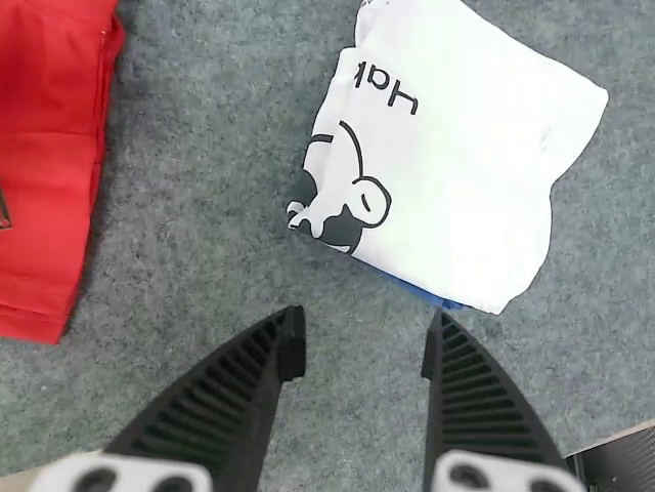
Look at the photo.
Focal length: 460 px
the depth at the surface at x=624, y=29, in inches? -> About 13.0 inches.
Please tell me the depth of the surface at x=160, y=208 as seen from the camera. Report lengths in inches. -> About 10.5 inches.
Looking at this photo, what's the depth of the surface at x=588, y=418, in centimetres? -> About 33.1 centimetres.
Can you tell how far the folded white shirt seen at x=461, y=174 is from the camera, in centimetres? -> About 25.7 centimetres.
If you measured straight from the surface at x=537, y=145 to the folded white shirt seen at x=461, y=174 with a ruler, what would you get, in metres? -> About 0.050 metres.
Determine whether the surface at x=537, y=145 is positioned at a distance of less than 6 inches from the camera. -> Nope.
